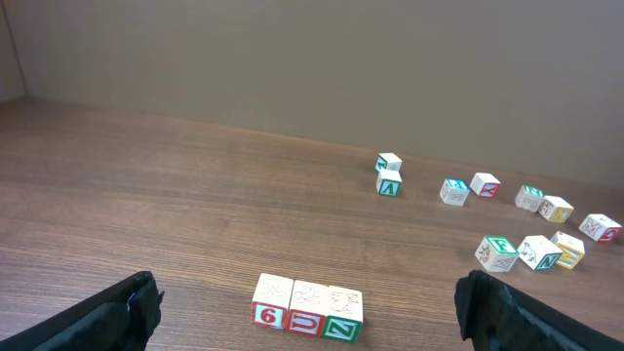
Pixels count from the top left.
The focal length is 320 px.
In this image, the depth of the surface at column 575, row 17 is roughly 50.4 cm.
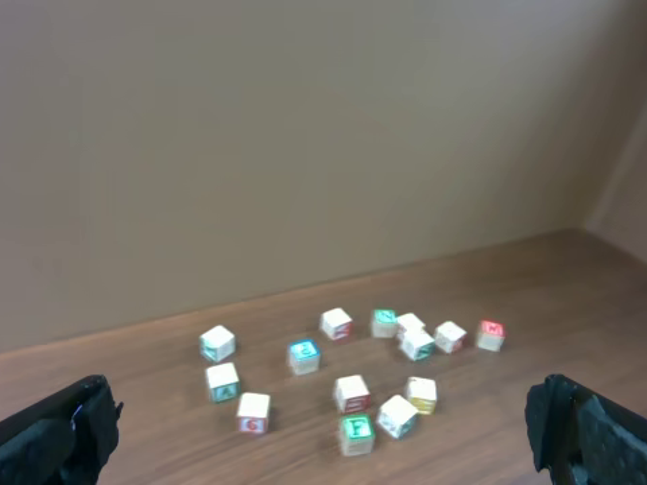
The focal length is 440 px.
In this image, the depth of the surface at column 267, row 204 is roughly 60.8 cm.
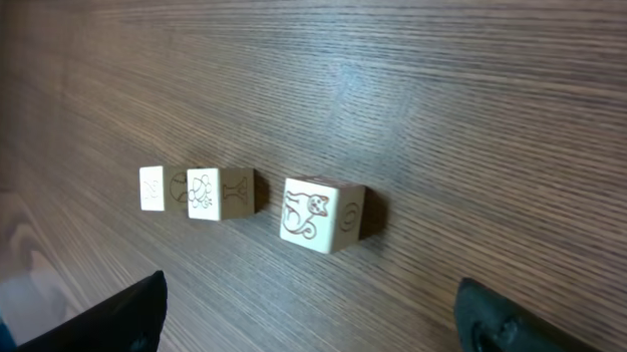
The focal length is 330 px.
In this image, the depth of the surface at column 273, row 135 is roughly 20.0 cm.
